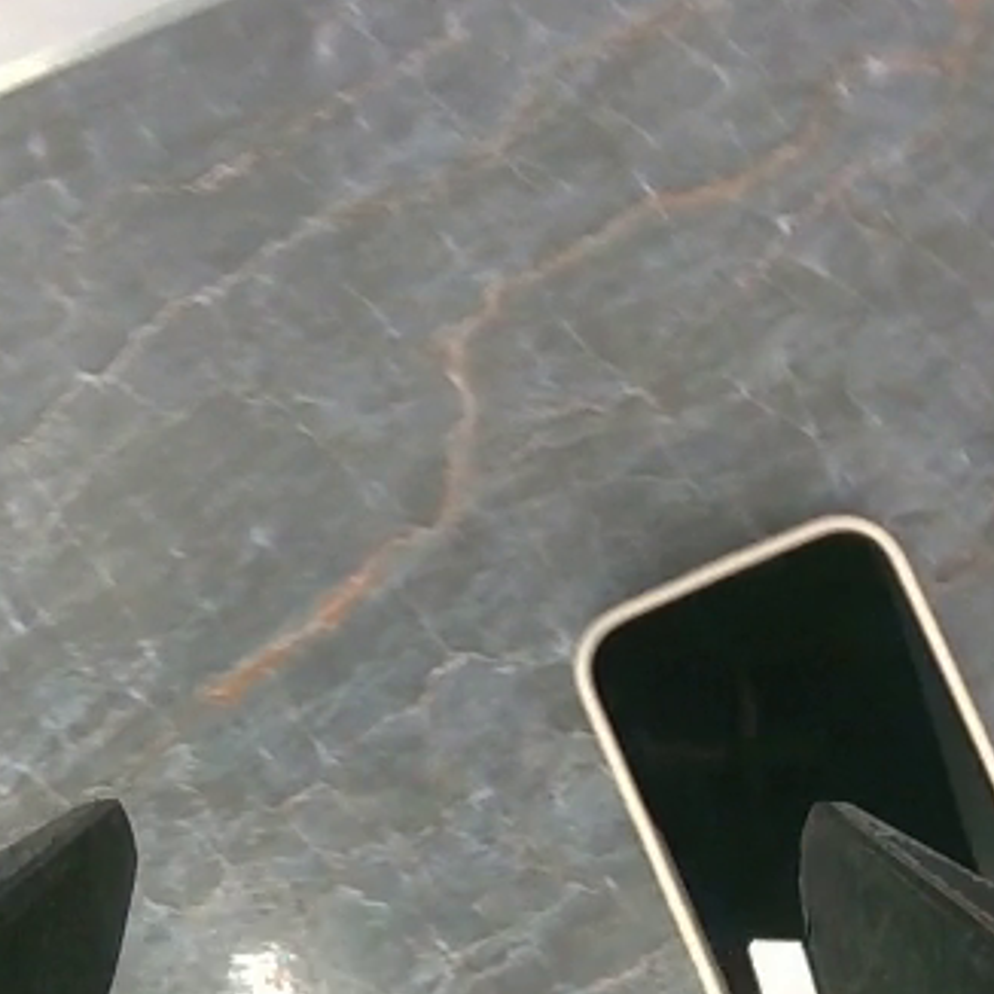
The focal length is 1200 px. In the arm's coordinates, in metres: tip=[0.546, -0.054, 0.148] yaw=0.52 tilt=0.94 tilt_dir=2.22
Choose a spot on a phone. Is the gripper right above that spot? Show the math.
Phone: pixel (772, 684)
Spot straight below the gripper: (567, 788)
Gap right in the image ≈ 0.046 m
Gap up in the image ≈ 0.023 m
Image right, in the arm's axes = (cos(yaw), sin(yaw)) = (cos(0.52), sin(0.52)) = (0.868, 0.497)
Image up, in the arm's axes = (-sin(yaw), cos(yaw)) = (-0.497, 0.868)
Move = gap right · image right + gap up · image up = 0.046 · (0.868, 0.497) + 0.023 · (-0.497, 0.868) = (0.028, 0.043) m
Goal = tip + move = (0.546, -0.054) + (0.028, 0.043) = (0.574, -0.011) m
Length of the move = √(0.028² + 0.043²) = 0.051 m
Lined up (within 0.02 m)? 0.051 ≥ 0.02, so no
